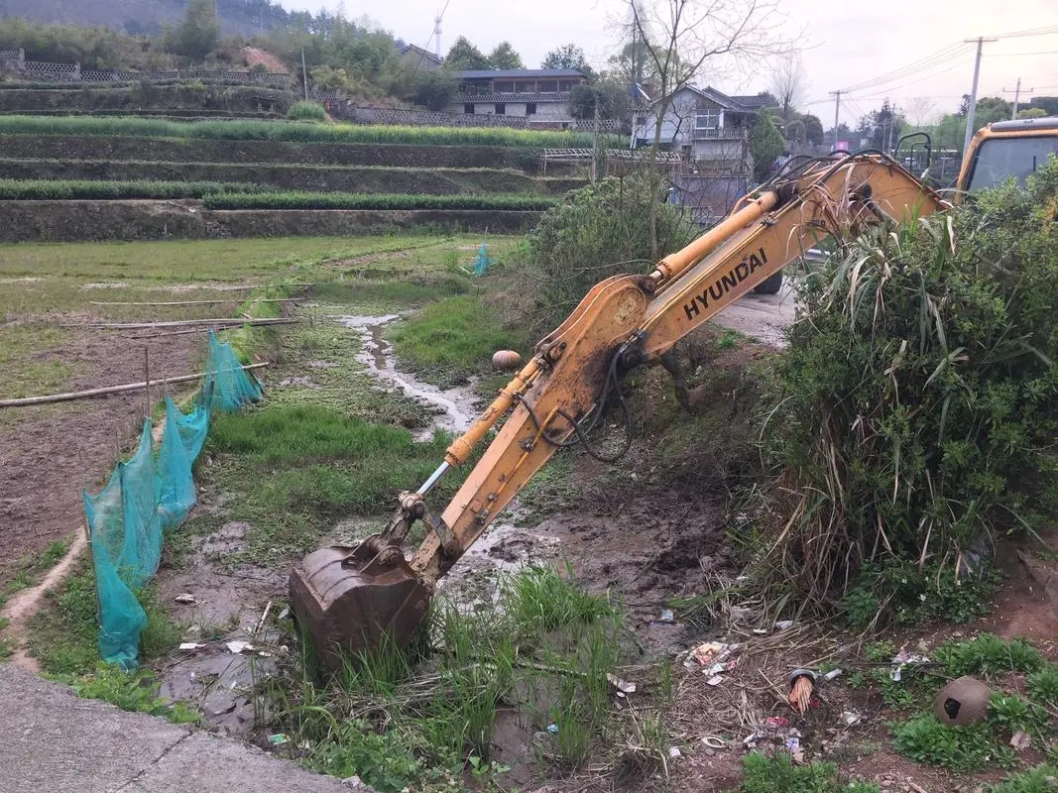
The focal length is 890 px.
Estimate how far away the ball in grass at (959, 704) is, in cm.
402.3
